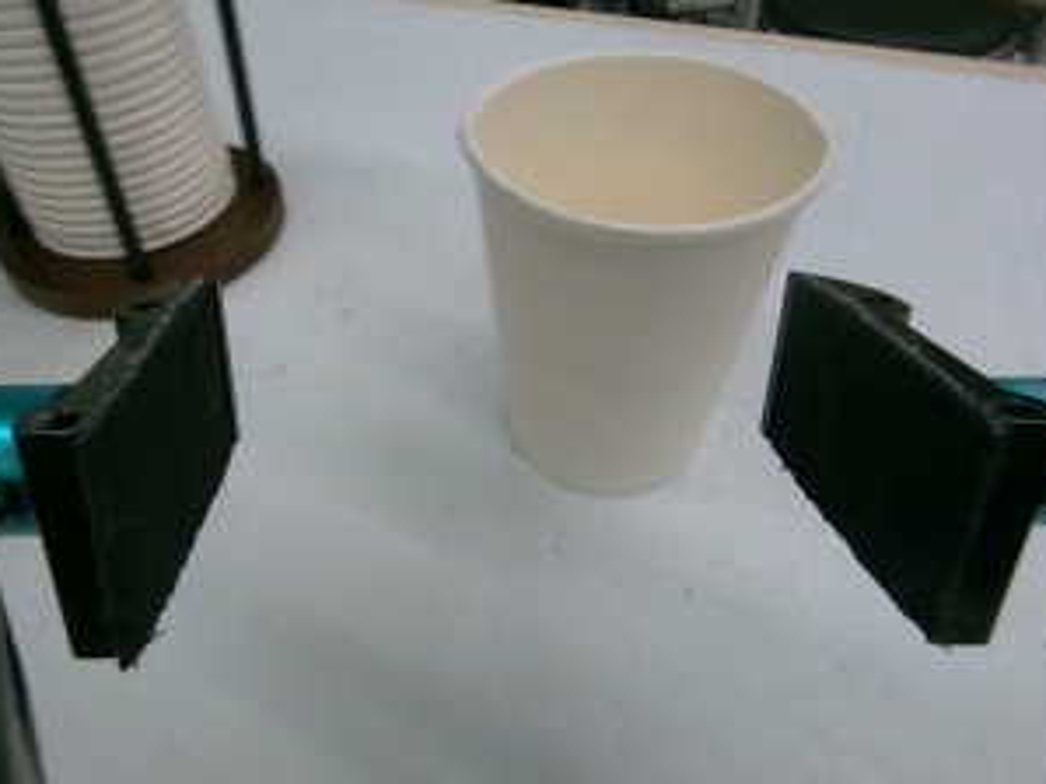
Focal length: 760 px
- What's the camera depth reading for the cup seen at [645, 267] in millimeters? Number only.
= 140
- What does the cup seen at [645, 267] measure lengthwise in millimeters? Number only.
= 103
